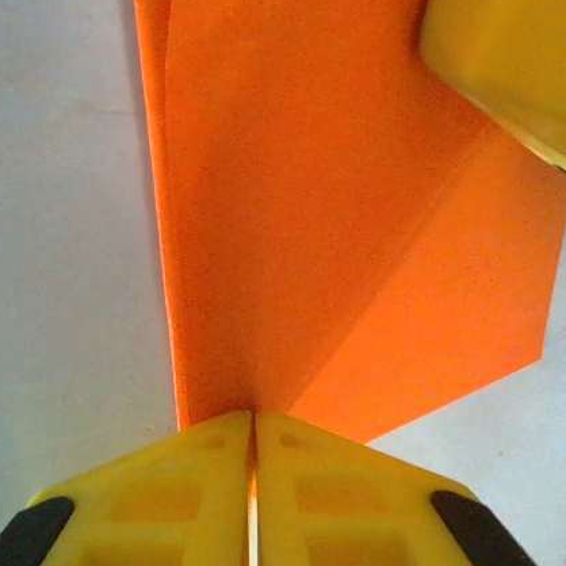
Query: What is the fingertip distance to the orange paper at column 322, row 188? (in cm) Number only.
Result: 4.6
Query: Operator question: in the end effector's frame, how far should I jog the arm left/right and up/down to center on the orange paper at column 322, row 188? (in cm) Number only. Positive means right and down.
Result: (1.1, -4.3)
